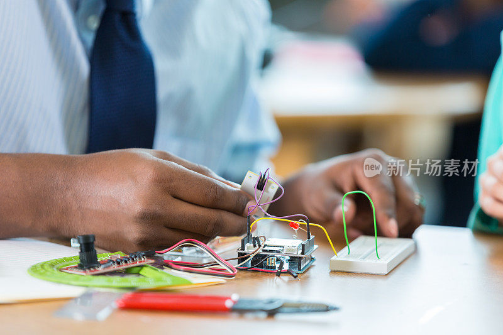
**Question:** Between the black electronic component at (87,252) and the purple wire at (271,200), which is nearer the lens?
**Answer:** That would be the black electronic component.

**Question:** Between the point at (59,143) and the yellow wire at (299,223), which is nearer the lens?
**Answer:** That would be the yellow wire at (299,223).

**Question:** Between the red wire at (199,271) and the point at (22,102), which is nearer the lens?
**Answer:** That would be the red wire at (199,271).

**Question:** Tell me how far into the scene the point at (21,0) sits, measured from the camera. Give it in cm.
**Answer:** Estimated at 79.8 centimeters.

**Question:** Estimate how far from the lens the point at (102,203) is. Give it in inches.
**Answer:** Somewhere near 25.4 inches.

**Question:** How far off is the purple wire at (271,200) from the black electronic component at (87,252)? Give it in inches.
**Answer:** I get 7.2 inches.

